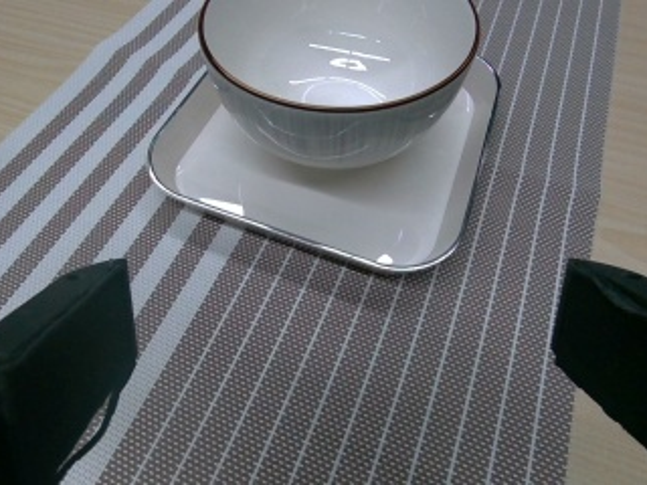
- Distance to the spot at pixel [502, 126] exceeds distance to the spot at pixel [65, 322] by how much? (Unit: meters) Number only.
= 0.183
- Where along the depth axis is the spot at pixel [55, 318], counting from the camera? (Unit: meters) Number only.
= 0.062
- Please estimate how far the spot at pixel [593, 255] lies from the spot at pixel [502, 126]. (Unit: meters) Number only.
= 0.085
